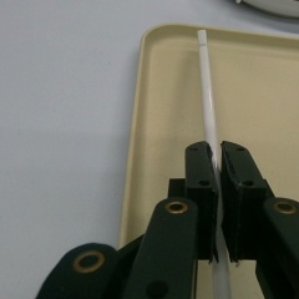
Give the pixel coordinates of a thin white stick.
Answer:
[208, 106]

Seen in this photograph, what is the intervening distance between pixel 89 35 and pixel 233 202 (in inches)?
8.19

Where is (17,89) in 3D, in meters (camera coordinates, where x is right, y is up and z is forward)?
(-0.084, 0.039, 0.188)

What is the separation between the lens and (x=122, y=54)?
22.3cm

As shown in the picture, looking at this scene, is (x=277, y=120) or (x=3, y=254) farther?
(x=277, y=120)

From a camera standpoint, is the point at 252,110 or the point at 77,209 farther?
the point at 252,110

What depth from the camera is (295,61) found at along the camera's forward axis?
23.0cm

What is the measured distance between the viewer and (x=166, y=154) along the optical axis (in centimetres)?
15.8

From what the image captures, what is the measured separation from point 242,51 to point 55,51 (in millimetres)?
155

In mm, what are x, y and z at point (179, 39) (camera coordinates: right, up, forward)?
(27, 96, 233)

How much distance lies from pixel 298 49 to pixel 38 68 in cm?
22.2

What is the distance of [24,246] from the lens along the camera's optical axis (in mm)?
125

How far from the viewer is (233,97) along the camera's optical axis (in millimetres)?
192

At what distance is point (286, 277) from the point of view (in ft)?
0.176

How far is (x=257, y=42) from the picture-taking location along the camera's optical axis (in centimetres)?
23.4

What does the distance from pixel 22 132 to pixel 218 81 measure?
0.137 metres

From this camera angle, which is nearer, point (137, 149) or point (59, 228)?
point (59, 228)

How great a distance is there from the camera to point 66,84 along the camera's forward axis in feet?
0.637
